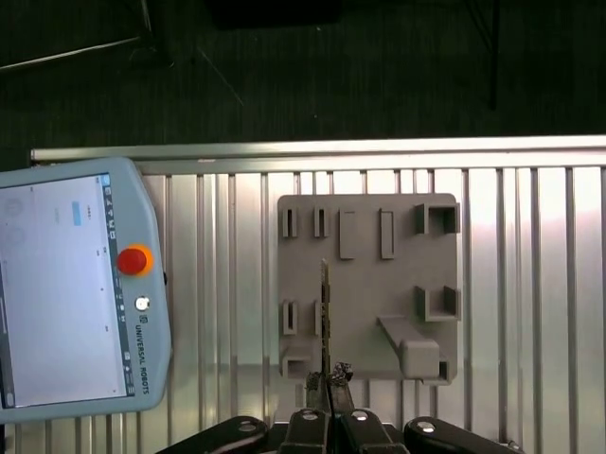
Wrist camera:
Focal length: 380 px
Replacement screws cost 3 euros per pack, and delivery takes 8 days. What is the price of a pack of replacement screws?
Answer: 3 euros per pack
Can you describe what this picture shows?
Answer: A dark gripper reaches over a grey plate with raised slots and holders on a ridged metal table, with a Universal Robots controller lying to the left.
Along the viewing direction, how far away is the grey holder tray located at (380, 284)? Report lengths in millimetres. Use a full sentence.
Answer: The distance from the camera to the grey holder tray located at (380, 284) is 437 mm.
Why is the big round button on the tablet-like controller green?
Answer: The big round button is actually red, with an orange ring around it.
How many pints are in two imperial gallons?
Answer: 16 pints
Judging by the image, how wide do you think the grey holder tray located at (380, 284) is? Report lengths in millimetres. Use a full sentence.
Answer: For the grey holder tray located at (380, 284), the width is 202 mm.
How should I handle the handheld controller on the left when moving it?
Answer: Hold it by its outer casing with both hands, keeping clear of the screen and buttons so nothing is pressed by accident.
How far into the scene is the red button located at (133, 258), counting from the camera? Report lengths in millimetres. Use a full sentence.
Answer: The distance between the camera and the red button located at (133, 258) comes out to 407 mm.
